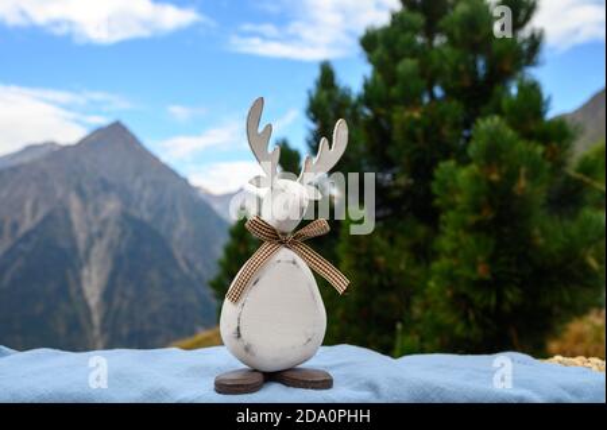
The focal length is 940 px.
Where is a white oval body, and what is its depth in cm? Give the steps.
Position in the image: (275, 316)
Endpoints: (251, 367), (302, 260)
Span in the image = sqrt((302 - 251)**2 + (367 - 260)**2) = 119 px
True span ~ 7.9 cm
Distance from the camera = focal length * true span / span in the image = 940 * 7.9 / 119 = 62.4 cm
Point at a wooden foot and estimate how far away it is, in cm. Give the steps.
Position in the image: (304, 378)
Endpoints: (267, 375), (332, 380)
Span in the image = sqrt((332 - 267)**2 + (380 - 375)**2) = 65 px
True span ~ 4.4 cm
Distance from the camera = focal length * true span / span in the image = 940 * 4.4 / 65 = 63.6 cm
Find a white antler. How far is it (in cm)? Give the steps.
Position in the image: (262, 144)
Endpoints: (255, 100), (269, 185)
Span in the image = sqrt((269 - 255)**2 + (185 - 100)**2) = 86 px
True span ~ 5.8 cm
Distance from the camera = focal length * true span / span in the image = 940 * 5.8 / 86 = 63.4 cm
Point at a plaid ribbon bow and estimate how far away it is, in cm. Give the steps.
Position in the image: (292, 244)
Endpoints: (244, 263), (343, 274)
Span in the image = sqrt((343 - 244)**2 + (274 - 263)**2) = 100 px
True span ~ 6.8 cm
Distance from the camera = focal length * true span / span in the image = 940 * 6.8 / 100 = 63.9 cm
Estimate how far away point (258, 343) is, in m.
0.623
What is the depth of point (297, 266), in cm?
63.8
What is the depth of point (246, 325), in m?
0.622
